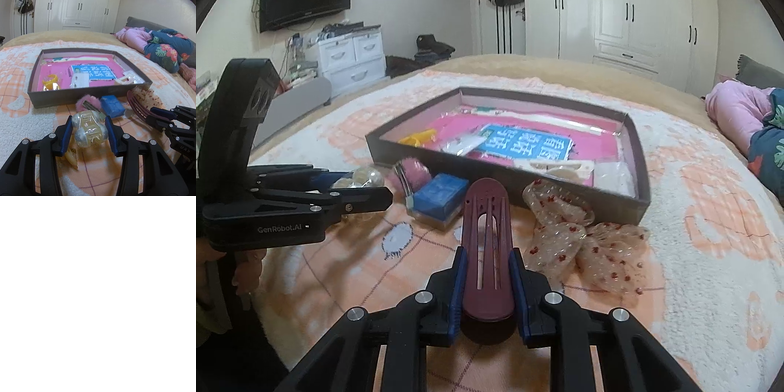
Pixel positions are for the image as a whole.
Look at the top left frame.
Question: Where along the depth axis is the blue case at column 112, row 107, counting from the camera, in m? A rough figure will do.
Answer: 0.15 meters

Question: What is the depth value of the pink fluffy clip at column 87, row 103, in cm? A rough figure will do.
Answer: 14 centimeters

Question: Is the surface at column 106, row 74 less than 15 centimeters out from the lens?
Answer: no

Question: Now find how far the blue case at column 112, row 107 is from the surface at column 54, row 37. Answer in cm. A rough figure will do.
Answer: 80 centimeters

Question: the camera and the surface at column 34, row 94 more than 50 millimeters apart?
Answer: yes

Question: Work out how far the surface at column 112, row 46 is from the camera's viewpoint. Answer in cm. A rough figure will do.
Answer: 57 centimeters

